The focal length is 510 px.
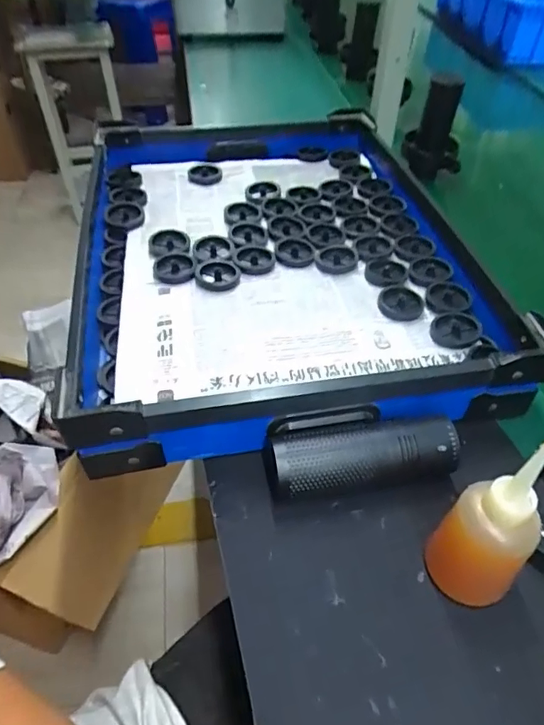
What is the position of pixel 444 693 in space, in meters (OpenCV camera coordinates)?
(0.121, 0.231, 0.352)

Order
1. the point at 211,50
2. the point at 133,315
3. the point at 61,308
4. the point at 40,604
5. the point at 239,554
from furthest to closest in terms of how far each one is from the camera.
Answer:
the point at 211,50 → the point at 61,308 → the point at 40,604 → the point at 133,315 → the point at 239,554

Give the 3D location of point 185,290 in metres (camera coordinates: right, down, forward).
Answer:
(-0.106, -0.089, 0.634)

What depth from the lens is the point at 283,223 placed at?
2.443ft

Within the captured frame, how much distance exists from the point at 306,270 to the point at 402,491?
0.326m

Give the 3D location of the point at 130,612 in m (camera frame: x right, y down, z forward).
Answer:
(-0.338, 0.597, 1.225)

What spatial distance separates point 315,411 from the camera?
0.460 m

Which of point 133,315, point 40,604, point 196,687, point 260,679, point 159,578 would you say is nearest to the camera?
point 260,679

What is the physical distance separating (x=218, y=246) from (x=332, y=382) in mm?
337

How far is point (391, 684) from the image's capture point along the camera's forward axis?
35.5 centimetres

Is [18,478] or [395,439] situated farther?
[18,478]

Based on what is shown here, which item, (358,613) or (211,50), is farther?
(211,50)

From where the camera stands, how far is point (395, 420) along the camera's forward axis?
46.6 cm

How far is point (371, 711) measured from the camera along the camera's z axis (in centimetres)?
34.5

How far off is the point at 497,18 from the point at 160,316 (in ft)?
4.927

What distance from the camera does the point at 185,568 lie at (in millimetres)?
1252

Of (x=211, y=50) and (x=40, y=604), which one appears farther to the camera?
(x=211, y=50)

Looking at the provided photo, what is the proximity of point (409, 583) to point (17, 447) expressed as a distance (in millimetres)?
711

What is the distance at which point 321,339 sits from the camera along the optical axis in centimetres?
56.3

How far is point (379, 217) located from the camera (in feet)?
2.471

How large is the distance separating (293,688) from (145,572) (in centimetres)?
99.5

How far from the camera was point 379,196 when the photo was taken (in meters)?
0.795

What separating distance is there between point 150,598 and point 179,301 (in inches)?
35.88
